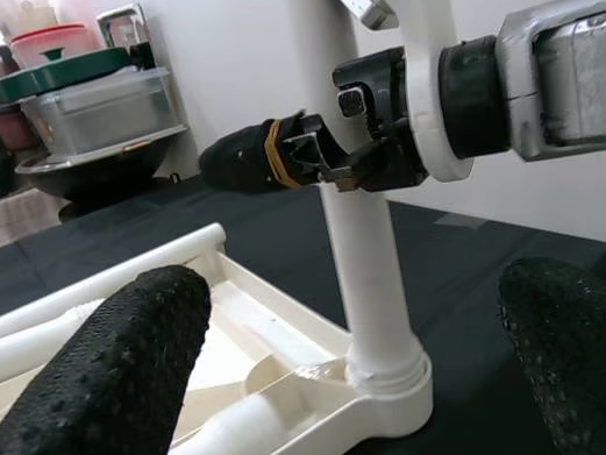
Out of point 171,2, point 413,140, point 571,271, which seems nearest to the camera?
point 571,271

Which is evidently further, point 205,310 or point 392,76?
point 392,76

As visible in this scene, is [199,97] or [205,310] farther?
[199,97]

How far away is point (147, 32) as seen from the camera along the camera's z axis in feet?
3.15

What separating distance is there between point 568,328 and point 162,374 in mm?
65

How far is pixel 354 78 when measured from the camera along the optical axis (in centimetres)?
19.1

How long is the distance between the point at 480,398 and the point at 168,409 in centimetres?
25.9

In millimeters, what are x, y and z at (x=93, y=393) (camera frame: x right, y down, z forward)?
(-27, 22, 61)

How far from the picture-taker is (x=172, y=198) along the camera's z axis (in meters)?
0.84

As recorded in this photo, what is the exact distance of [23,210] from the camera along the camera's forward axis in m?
1.09

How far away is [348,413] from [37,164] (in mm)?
899

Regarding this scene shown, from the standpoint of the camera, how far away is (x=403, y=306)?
10.49 inches

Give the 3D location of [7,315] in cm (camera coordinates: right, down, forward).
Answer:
(-26.8, 8.0, 43.4)

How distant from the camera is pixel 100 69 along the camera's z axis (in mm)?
924

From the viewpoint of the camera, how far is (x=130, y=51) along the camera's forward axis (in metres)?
0.97

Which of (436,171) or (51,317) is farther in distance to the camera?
(51,317)

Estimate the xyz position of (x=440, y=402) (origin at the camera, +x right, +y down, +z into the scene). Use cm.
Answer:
(8.6, 10.9, 28.9)

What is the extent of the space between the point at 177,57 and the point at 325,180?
82.3 centimetres

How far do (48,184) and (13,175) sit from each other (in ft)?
0.87

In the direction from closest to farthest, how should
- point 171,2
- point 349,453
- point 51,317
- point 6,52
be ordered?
point 349,453 < point 51,317 < point 171,2 < point 6,52

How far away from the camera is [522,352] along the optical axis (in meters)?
0.09

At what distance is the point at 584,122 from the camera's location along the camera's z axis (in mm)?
146

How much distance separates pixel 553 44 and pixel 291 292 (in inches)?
13.34
